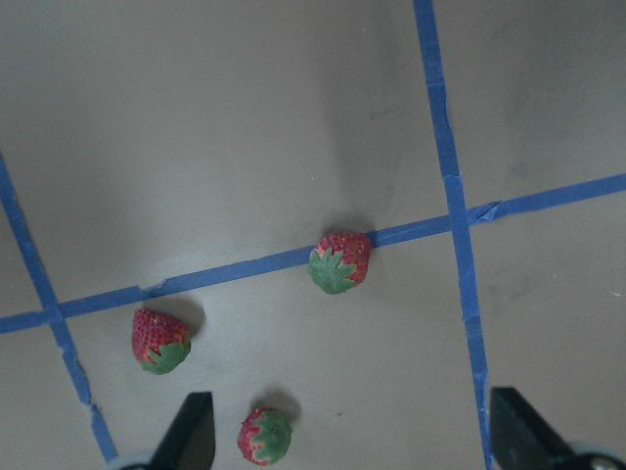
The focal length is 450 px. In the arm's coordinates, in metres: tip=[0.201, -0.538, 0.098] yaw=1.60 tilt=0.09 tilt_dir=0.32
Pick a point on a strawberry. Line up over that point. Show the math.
Strawberry: at (161, 345)
Where the gripper would land: (331, 298)
Gap right in the image: about -0.092 m
Gap up in the image: about -0.014 m
Image right, in the arm's axes = (cos(yaw), sin(yaw)) = (cos(1.60), sin(1.60)) = (-0.029, 1.000)
Image up, in the arm's axes = (-sin(yaw), cos(yaw)) = (-1.000, -0.029)
Move = gap right * image right + gap up * image up = -0.092 * (-0.029, 1.000) + (-0.014) * (-1.000, -0.029) = (0.017, -0.092) m
New position = tip + move = (0.201, -0.538) + (0.017, -0.092) = (0.218, -0.630) m
Length of the move = sqrt(0.017^2 + (-0.092)^2) = 0.094 m
Lined up to begin with (within 0.02 m)? 0.094 >= 0.02, so no
